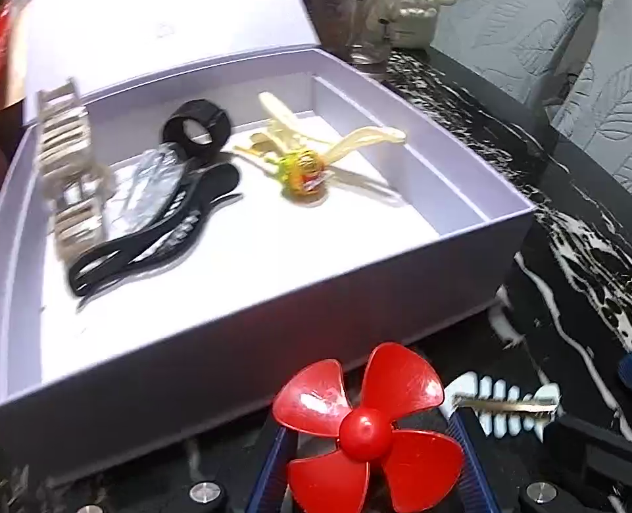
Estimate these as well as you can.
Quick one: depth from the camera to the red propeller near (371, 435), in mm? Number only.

95

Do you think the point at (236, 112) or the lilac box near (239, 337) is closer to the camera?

lilac box near (239, 337)

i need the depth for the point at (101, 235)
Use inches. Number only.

8

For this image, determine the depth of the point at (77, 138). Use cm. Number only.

19

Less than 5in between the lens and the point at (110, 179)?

Nope

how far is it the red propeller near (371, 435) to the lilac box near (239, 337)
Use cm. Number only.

5

